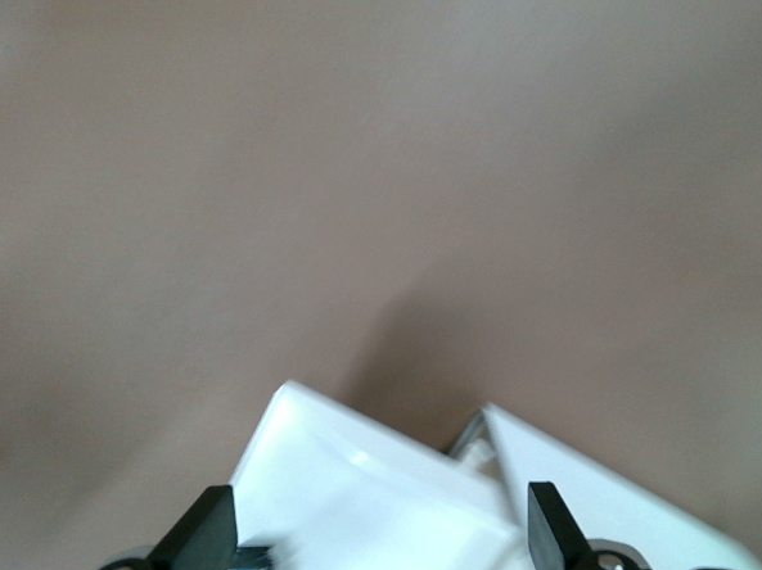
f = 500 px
TCP correction for the drawer at x=373, y=514: Left by 0.8 inches; down by 5.2 inches.
remaining stroke from the fingertips to the drawer at x=373, y=514: 8.7 inches.
